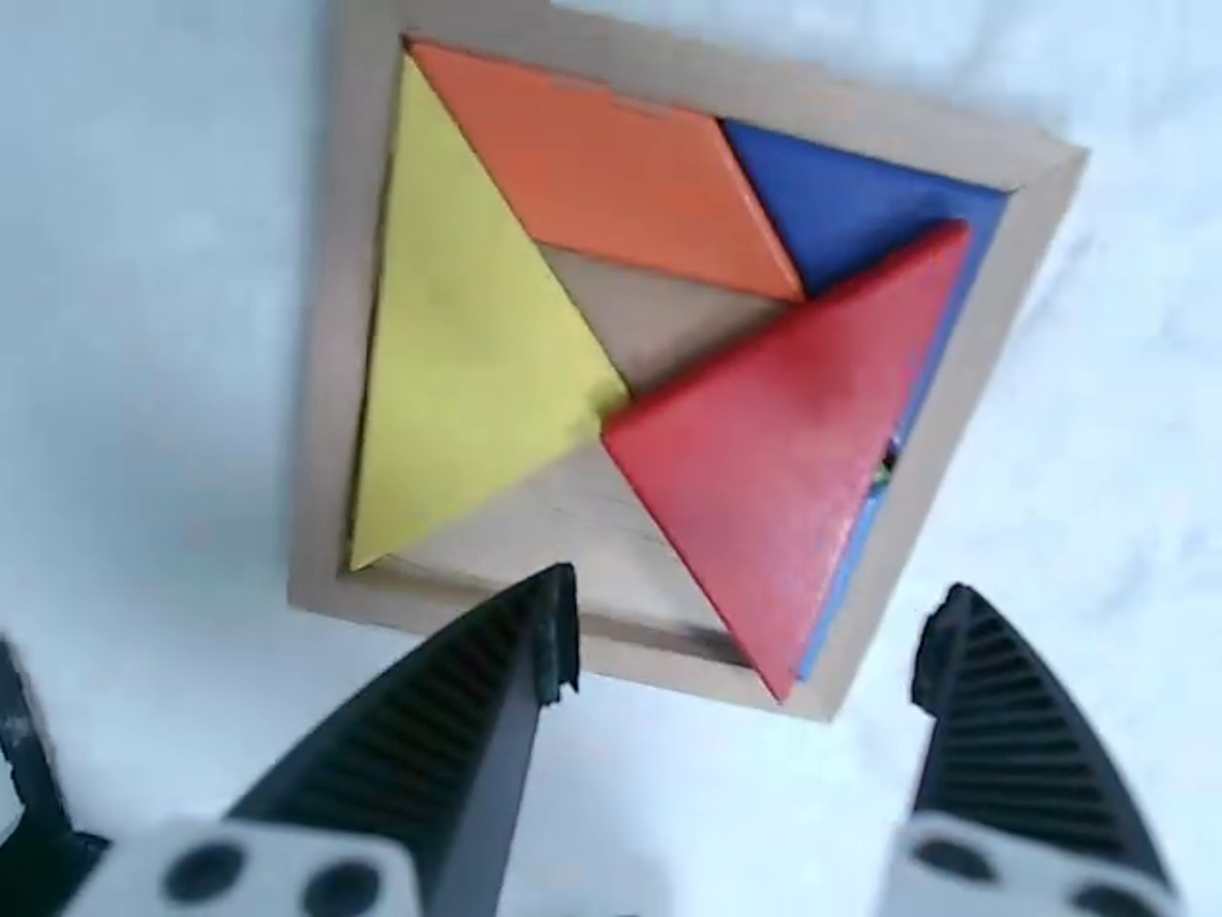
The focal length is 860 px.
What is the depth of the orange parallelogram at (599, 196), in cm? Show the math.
Real span ≈ 2.6 cm
Edge pixels: (584, 253), (627, 99)
Span in pixels = √((627 − 584)² + (253 − 99)²) = 160 px
Distance = focal length × real span ÷ span in pixels = 860 × 2.6 ÷ 160 = 14.0 cm
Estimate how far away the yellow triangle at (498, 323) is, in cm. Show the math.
Real span ≈ 3.9 cm
Edge pixels: (376, 310), (592, 334)
Span in pixels = √((592 − 376)² + (334 − 310)²) = 217 px
Distance = focal length × real span ÷ span in pixels = 860 × 3.9 ÷ 217 = 15.5 cm
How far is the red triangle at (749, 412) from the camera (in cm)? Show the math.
Real span ≈ 4.3 cm
Edge pixels: (668, 380), (879, 465)
Span in pixels = √((879 − 668)² + (465 − 380)²) = 227 px
Distance = focal length × real span ÷ span in pixels = 860 × 4.3 ÷ 227 = 16.3 cm
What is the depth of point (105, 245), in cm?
16.7
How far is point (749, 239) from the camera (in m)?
0.152
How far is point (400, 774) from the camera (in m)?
0.088
